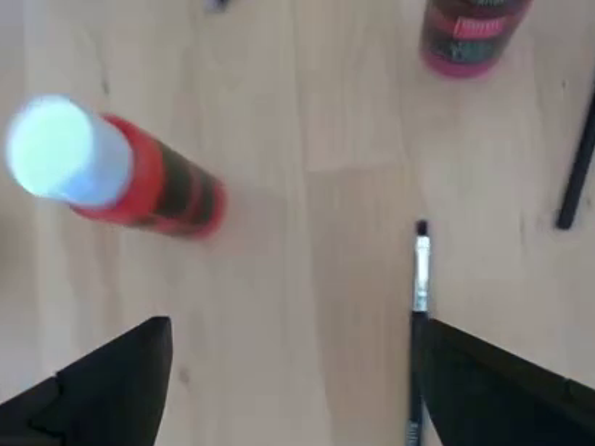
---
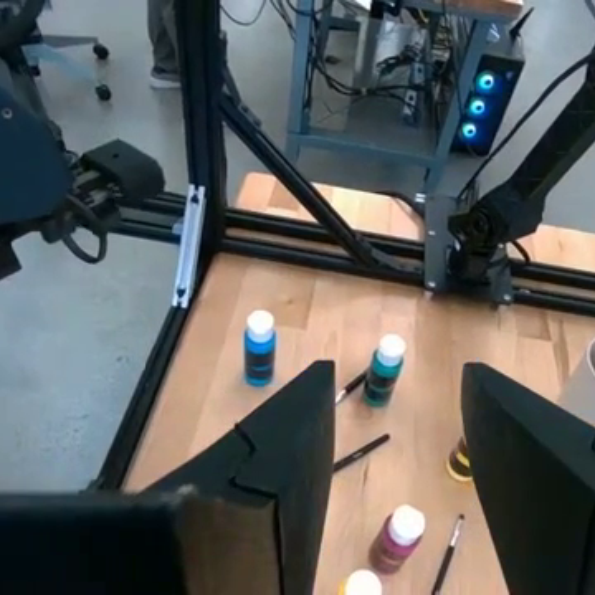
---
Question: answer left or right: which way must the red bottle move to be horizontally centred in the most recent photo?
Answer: left

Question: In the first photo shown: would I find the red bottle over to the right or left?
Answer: left

